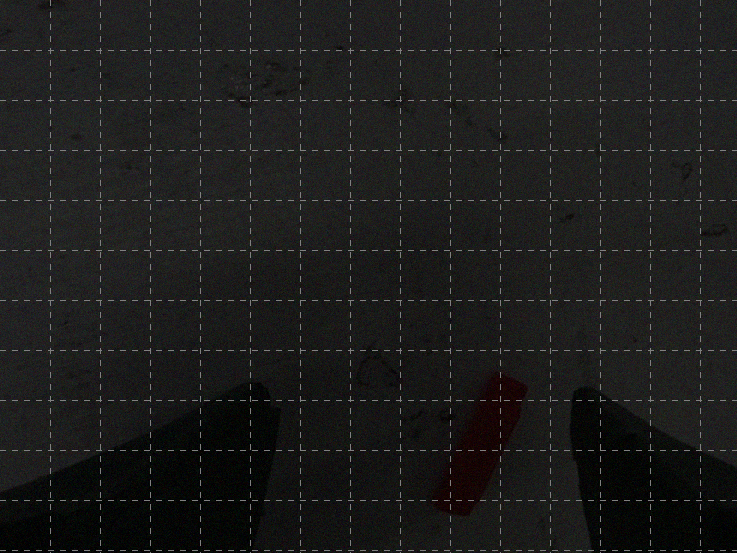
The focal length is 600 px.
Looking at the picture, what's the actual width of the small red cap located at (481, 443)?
Edge to edge, the small red cap located at (481, 443) spans 13 mm.
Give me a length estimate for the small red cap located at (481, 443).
The span of the small red cap located at (481, 443) along its longest direction is 43 mm.
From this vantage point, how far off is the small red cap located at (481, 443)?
Seen from the camera, the small red cap located at (481, 443) lies at a depth of 173 mm.
